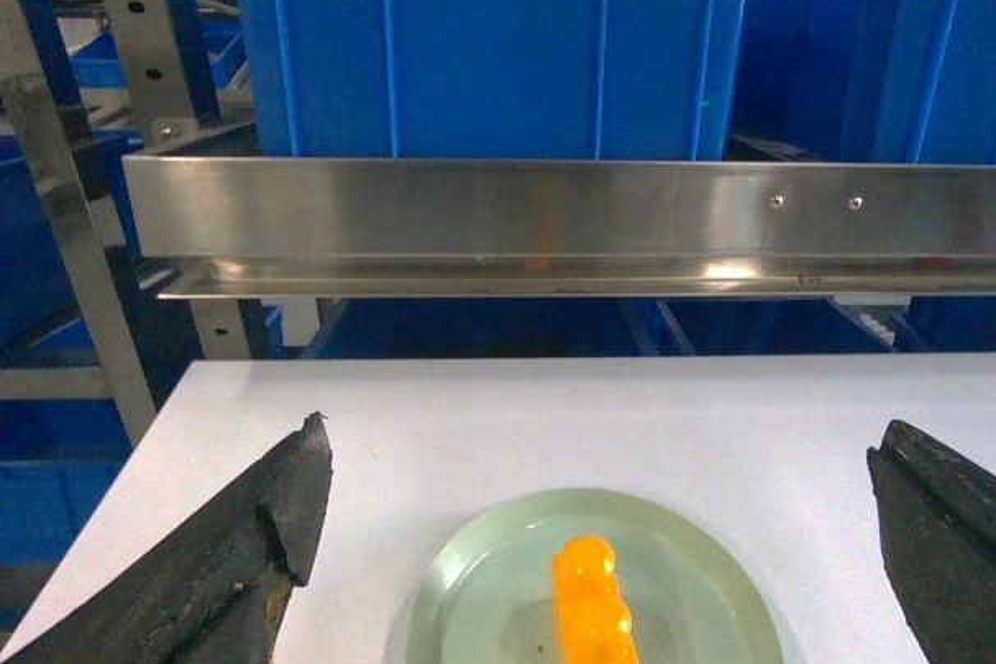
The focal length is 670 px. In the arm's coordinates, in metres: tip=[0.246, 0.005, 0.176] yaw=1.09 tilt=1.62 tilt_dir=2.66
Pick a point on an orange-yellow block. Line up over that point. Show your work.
Orange-yellow block: pixel (593, 615)
Where the gripper would land: below the image
Offset right in the image: about 0.018 m
Offset up in the image: about 0.120 m
Image right, in the arm's axes = (cos(yaw), sin(yaw)) = (cos(1.09), sin(1.09)) = (0.462, 0.887)
Image up, in the arm's axes = (-sin(yaw), cos(yaw)) = (-0.887, 0.462)
Move = offset right * image right + offset up * image up = 0.018 * (0.462, 0.887) + 0.120 * (-0.887, 0.462) = (-0.098, 0.071) m
New position = tip + move = (0.246, 0.005) + (-0.098, 0.071) = (0.148, 0.076) m
Length of the move = sqrt((-0.098)^2 + 0.071^2) = 0.121 m
Lined up before moving (within 0.02 m)? 0.121 >= 0.02, so no
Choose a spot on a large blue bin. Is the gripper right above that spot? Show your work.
Large blue bin: pixel (468, 28)
Where the gripper would land: below the image
Offset right in the image: about -0.050 m
Offset up in the image: about 0.365 m
Image right, in the arm's axes = (cos(yaw), sin(yaw)) = (cos(1.09), sin(1.09)) = (0.462, 0.887)
Image up, in the arm's axes = (-sin(yaw), cos(yaw)) = (-0.887, 0.462)
Move = offset right * image right + offset up * image up = -0.050 * (0.462, 0.887) + 0.365 * (-0.887, 0.462) = (-0.347, 0.124) m
New position = tip + move = (0.246, 0.005) + (-0.347, 0.124) = (-0.101, 0.129) m
Length of the move = sqrt((-0.347)^2 + 0.124^2) = 0.368 m
Lined up (within 0.02 m)? 0.368 >= 0.02, so no
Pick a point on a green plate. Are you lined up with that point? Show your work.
Green plate: pixel (479, 623)
Where the gripper would land: below the image
Offset right in the image: about -0.036 m
Offset up in the image: about 0.147 m
Image right, in the arm's axes = (cos(yaw), sin(yaw)) = (cos(1.09), sin(1.09)) = (0.462, 0.887)
Image up, in the arm's axes = (-sin(yaw), cos(yaw)) = (-0.887, 0.462)
Move = offset right * image right + offset up * image up = -0.036 * (0.462, 0.887) + 0.147 * (-0.887, 0.462) = (-0.147, 0.036) m
New position = tip + move = (0.246, 0.005) + (-0.147, 0.036) = (0.099, 0.041) m
Length of the move = sqrt((-0.147)^2 + 0.036^2) = 0.151 m
Lined up (within 0.02 m)? 0.151 >= 0.02, so no
